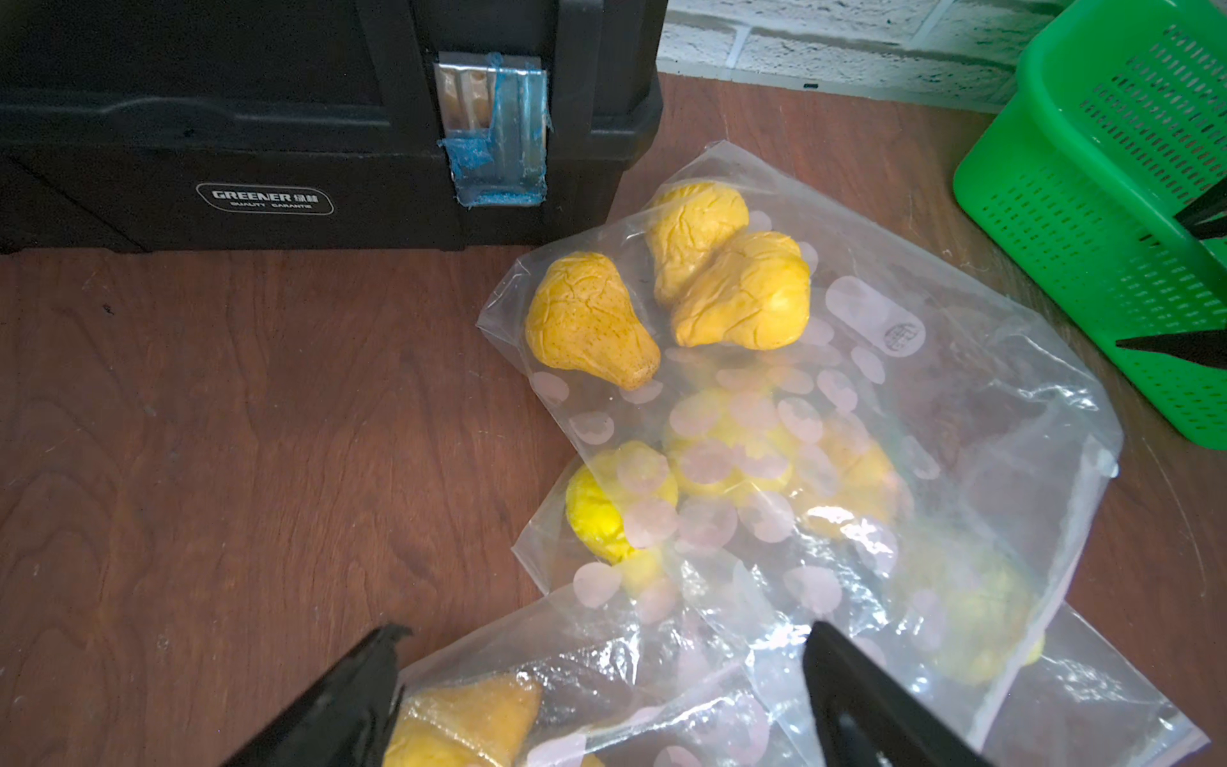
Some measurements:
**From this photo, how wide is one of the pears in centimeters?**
Around 6.2 cm.

